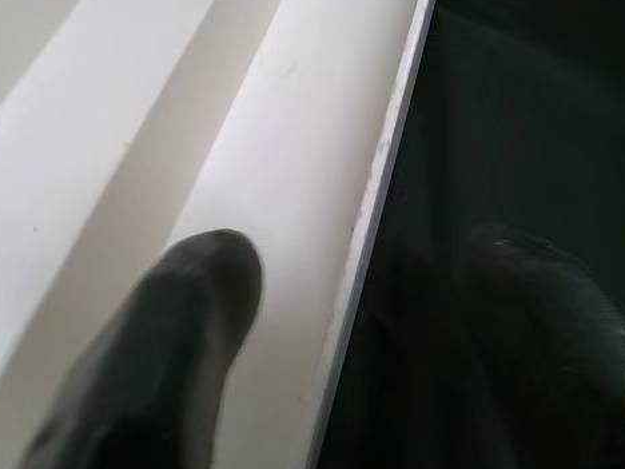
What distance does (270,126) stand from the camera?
173 mm

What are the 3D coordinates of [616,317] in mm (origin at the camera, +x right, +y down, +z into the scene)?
(36, 10, 65)

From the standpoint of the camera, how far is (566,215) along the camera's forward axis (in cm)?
16.6

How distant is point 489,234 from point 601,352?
33 millimetres

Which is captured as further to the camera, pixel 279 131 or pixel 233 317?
pixel 279 131

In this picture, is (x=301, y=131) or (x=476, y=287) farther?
(x=301, y=131)

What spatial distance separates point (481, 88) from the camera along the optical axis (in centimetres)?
19.8

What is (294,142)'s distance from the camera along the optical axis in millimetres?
168

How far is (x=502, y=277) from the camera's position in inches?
3.12

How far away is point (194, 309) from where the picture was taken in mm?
69

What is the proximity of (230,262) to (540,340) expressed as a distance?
0.045m

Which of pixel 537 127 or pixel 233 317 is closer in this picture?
pixel 233 317

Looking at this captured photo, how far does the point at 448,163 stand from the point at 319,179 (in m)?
0.048

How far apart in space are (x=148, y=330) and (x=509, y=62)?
18.7cm

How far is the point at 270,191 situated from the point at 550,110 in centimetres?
10.6

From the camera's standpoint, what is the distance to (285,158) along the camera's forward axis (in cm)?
16.5

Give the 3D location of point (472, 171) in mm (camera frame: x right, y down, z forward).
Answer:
(52, -20, 176)

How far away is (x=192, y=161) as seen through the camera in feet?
0.556

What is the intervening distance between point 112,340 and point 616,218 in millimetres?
156

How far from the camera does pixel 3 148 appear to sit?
0.570ft

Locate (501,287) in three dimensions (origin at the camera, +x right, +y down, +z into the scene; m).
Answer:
(0.027, 0.008, 0.079)
